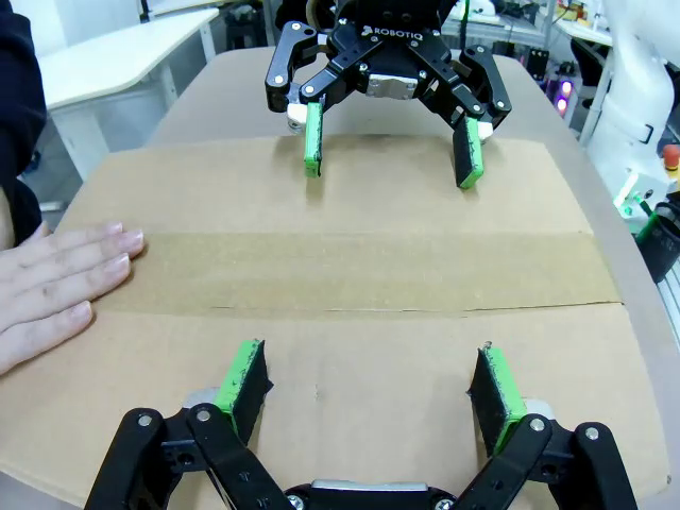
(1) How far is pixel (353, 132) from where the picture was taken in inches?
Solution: Estimated at 17.6 inches.
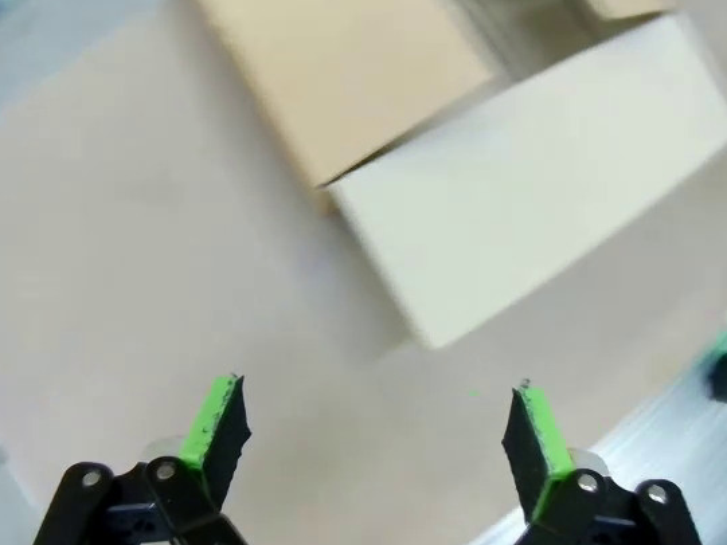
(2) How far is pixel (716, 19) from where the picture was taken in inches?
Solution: Estimated at 18.1 inches.
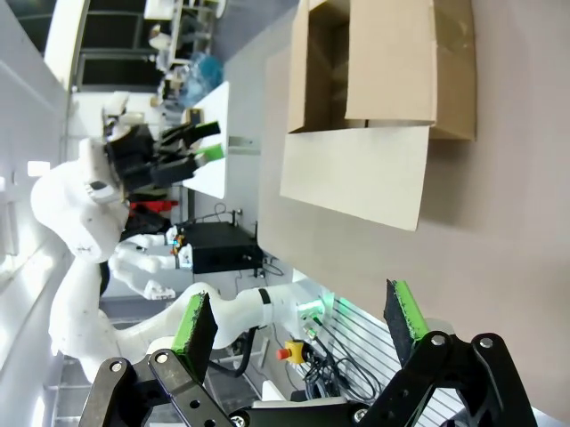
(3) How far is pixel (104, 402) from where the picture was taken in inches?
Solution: Estimated at 3.0 inches.
